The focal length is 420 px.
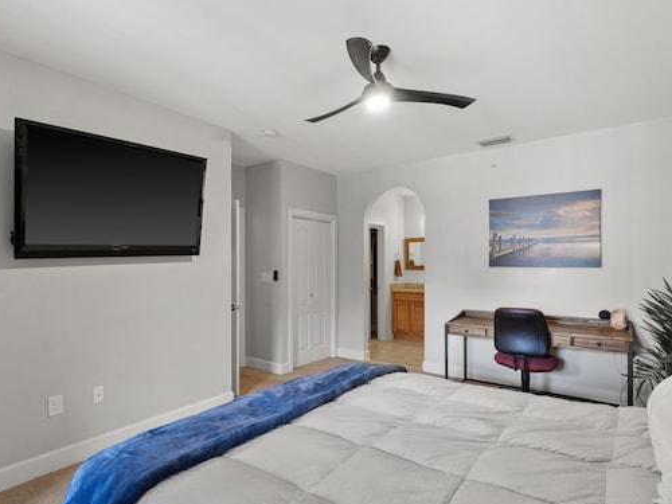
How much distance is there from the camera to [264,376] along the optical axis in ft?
15.2

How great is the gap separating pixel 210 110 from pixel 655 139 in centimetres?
371

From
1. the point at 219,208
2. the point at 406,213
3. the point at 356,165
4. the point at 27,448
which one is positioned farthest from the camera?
the point at 406,213

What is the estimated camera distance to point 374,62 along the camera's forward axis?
8.12 ft

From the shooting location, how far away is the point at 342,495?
123 cm

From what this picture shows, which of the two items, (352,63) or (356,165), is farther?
(356,165)

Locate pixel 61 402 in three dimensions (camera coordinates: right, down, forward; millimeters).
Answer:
(-1719, 940, 2508)

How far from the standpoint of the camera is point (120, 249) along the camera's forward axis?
9.07 feet

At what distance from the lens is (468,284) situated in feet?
15.4

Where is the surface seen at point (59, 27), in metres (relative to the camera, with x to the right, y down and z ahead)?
(-1.40, -1.14, 2.08)

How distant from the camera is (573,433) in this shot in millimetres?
1647

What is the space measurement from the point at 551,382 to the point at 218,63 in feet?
13.3

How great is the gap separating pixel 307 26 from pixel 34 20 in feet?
4.42

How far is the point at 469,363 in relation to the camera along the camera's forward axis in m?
4.70

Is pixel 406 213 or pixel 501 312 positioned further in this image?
pixel 406 213

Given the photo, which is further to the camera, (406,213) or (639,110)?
(406,213)

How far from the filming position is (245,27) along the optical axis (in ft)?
7.02

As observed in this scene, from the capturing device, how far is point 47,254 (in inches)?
94.5

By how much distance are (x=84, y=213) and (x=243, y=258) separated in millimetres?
2529

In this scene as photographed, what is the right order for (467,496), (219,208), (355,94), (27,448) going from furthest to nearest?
(219,208)
(355,94)
(27,448)
(467,496)

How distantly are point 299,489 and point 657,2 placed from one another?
2.57 meters

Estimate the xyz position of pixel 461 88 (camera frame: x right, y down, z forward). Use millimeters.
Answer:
(836, -1102, 2948)

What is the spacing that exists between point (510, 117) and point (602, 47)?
111 centimetres
